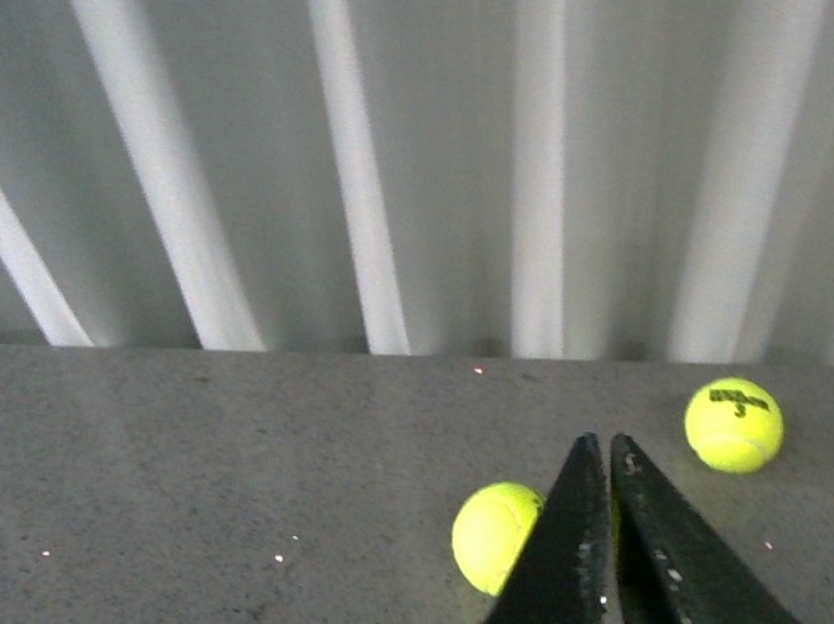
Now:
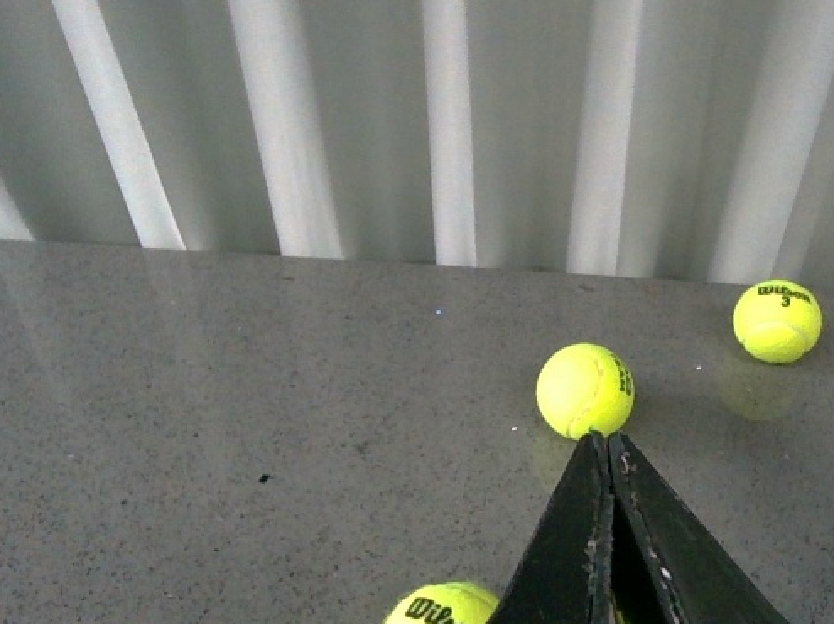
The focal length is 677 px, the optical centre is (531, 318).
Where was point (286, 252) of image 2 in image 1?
[205, 345]
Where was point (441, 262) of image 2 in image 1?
[374, 350]
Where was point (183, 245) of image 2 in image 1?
[89, 342]
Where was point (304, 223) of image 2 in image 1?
[218, 315]
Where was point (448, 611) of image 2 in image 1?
out of view
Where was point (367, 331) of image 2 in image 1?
[281, 448]
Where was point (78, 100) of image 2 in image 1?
out of view
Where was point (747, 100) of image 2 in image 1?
[695, 174]
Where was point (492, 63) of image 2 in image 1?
[405, 147]
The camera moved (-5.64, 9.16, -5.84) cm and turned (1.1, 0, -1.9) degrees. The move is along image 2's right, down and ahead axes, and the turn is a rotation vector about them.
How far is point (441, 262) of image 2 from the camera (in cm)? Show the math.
Match in image 1: (374, 350)
Lens distortion: small
With the camera's turn undone = (374, 350) rotated by (-1.1, 0, 1.9) degrees = (373, 358)
Parallax in y = 358 − 262 = 96 px
Pixels from centre = 358 − 318 = 40 px
Depth = (focal length × move down − pixels from centre × move ahead) / parallax = (677 × 9.16 − 40 × (-5.84)) / 96 = (6201.32 − (-233.6)) / 96 = 6434.92 / 96 = 67.0 cm
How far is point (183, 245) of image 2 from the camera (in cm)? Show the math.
Match in image 1: (89, 342)
Lens distortion: small
With the camera's turn undone = (89, 342) rotated by (-1.1, 0, 1.9) degrees = (88, 340)
Parallax in x = 88 − 183 = -95 px
Pixels from centre = 88 − 531 = -443 px
Depth = (focal length × move right − pixels from centre × move ahead) / parallax = (677 × (-5.64) − (-443) × (-5.84)) / (-95) = (-3818.28 − 2587.12) / (-95) = -6405.4 / (-95) = 67.4 cm
